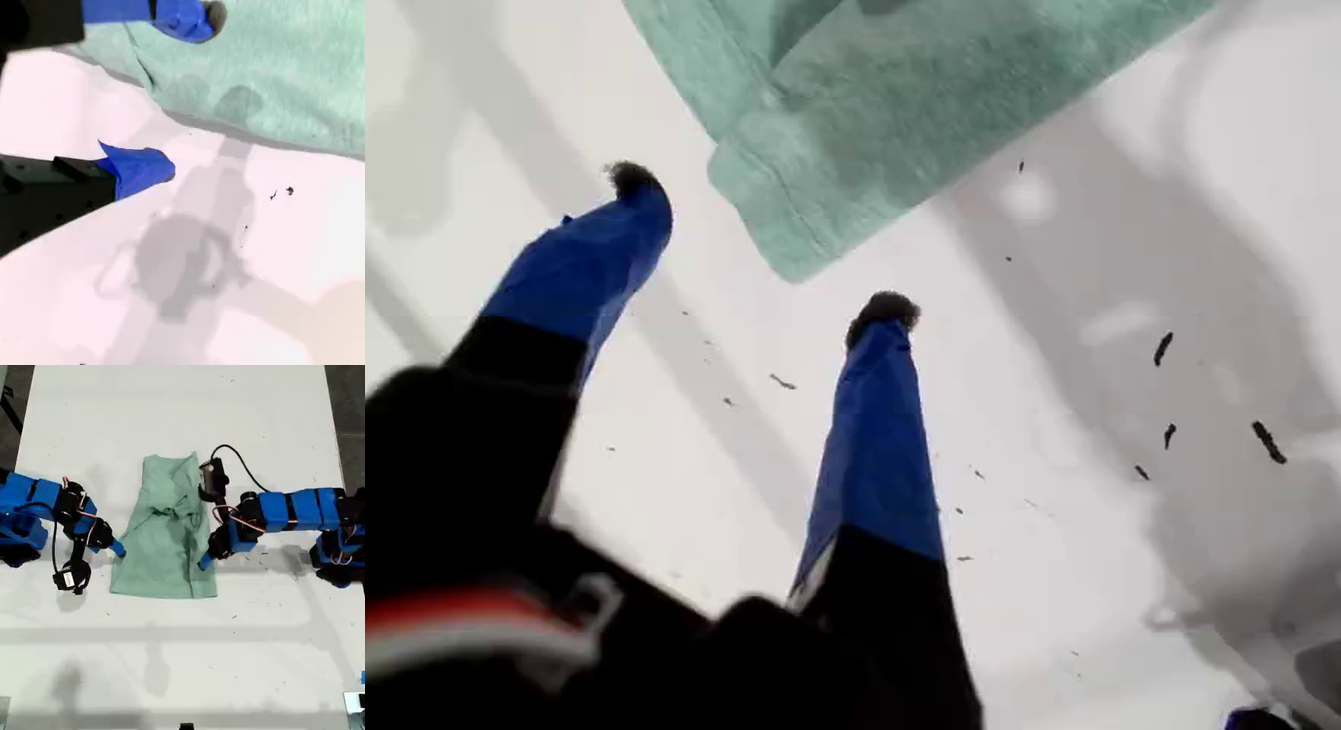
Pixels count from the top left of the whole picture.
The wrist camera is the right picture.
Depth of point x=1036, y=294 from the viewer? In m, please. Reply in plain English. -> From the viewpoint of this photo, point x=1036, y=294 is 0.217 meters away.
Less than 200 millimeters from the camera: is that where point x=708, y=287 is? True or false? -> False.
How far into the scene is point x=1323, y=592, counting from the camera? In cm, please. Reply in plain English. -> The distance between the lens and point x=1323, y=592 is 22.9 centimeters.
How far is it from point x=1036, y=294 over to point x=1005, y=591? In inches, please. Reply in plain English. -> A string stretched from point x=1036, y=294 to point x=1005, y=591 would measure 5.2 inches.
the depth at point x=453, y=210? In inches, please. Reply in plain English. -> The estimated depth of point x=453, y=210 from the camera is 12.2 inches.
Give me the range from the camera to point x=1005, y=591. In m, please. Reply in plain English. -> The distance from the camera to point x=1005, y=591 is 0.291 meters.
